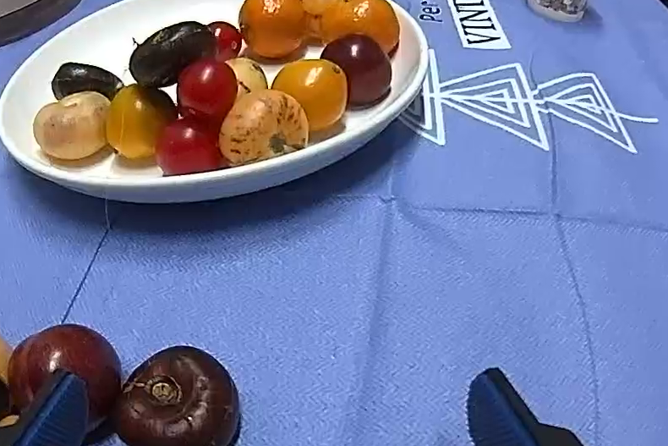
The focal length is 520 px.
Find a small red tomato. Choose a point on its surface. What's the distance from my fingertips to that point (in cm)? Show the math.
Where the fingertips would meet: at (279, 379), depth: about 12.9 cm
Small red tomato: at (187, 146), depth: about 22.8 cm
Ahead = object depth - fingertip depth = 22.8 - 12.9 = 9.9 cm
Right of the fingertips: about -4.1 cm
Down from the fingertips: about -7.7 cm
Total distance = sqrt(ahead^2 + right^2 + down^2) = sqrt(9.9^2 + (-4.1)^2 + (-7.7)^2) = 13.2 cm
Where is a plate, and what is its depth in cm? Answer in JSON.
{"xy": [102, 40], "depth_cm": 35.7}
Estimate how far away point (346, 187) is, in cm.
24.8
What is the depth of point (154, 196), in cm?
21.7
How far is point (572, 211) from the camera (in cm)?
22.4
